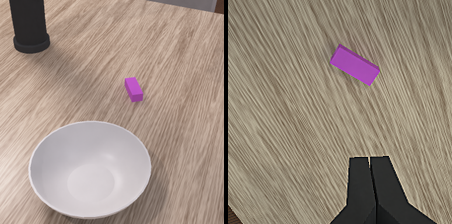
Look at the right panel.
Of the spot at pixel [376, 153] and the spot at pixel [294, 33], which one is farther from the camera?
The spot at pixel [376, 153]
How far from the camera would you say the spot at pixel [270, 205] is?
46.9 centimetres
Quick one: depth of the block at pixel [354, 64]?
34.2 centimetres
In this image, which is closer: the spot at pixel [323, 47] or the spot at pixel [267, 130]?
The spot at pixel [323, 47]
